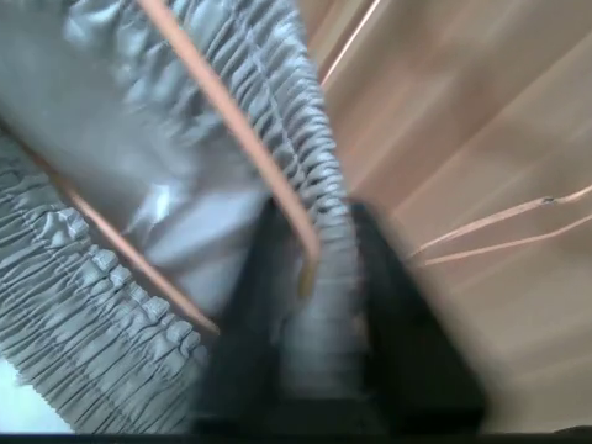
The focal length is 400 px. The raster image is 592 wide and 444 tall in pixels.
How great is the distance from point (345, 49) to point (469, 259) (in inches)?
17.29

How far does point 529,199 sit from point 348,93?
35.8 cm

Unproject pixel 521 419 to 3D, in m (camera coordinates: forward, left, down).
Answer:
(0.809, -0.446, 0.393)

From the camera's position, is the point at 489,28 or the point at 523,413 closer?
the point at 489,28

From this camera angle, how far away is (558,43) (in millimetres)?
518

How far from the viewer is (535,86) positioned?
21.79 inches

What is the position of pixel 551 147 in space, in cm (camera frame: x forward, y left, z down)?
(57.1, -35.7, -10.4)

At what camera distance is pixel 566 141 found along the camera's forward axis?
556 mm

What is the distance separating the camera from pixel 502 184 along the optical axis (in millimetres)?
640

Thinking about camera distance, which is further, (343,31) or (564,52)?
(343,31)

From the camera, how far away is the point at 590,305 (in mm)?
632

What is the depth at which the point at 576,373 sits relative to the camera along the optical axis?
2.268 ft

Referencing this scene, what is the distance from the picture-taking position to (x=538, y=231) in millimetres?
635

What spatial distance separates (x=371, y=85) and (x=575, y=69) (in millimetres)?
304

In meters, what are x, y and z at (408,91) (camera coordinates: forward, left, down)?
(0.680, -0.188, -0.217)

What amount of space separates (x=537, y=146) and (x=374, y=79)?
283 millimetres

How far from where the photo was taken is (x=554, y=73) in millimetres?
533

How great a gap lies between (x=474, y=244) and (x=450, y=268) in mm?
75

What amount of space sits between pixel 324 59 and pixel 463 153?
311mm

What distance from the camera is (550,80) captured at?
21.23 inches
